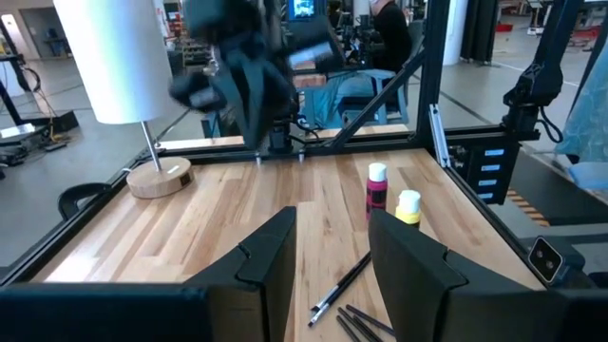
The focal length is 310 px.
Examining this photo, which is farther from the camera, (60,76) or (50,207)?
(60,76)

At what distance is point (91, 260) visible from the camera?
19.38 inches

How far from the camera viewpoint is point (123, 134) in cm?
369.2

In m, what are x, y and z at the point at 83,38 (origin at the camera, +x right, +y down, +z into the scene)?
(-0.370, -0.224, 0.505)

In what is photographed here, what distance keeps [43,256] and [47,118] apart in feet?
13.633

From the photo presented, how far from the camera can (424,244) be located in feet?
0.252

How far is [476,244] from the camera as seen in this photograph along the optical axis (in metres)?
0.456

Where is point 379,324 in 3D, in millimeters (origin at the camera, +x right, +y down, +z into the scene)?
(85, 173, 352)

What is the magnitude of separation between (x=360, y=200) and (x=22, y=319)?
568mm

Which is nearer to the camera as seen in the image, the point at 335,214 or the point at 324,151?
the point at 335,214

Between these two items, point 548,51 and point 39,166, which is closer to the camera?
point 548,51

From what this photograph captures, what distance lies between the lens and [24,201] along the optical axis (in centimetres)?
246.7

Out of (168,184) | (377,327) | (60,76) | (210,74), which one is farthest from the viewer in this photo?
(60,76)

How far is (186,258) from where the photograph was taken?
0.480 m

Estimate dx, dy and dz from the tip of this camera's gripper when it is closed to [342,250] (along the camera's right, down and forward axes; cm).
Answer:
(4.6, 9.8, 36.0)

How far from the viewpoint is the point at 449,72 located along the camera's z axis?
4878 millimetres

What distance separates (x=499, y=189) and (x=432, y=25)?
0.459 meters

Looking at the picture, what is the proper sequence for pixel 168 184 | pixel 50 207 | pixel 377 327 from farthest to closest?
pixel 50 207, pixel 168 184, pixel 377 327

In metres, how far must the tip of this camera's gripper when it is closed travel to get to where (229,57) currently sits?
0.242

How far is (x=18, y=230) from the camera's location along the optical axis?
82.93 inches

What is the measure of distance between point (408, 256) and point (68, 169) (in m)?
3.674

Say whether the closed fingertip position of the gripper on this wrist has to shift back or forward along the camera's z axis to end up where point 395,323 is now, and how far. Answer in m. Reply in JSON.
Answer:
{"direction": "back", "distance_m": 0.026}

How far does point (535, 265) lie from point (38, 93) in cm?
546.7

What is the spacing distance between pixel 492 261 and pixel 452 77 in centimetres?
489.1

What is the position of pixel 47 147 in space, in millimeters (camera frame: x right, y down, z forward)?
(-2927, -293, 3453)

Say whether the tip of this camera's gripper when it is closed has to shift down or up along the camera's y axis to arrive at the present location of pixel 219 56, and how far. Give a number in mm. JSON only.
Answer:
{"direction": "up", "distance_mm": 132}

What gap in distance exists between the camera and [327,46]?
281 mm
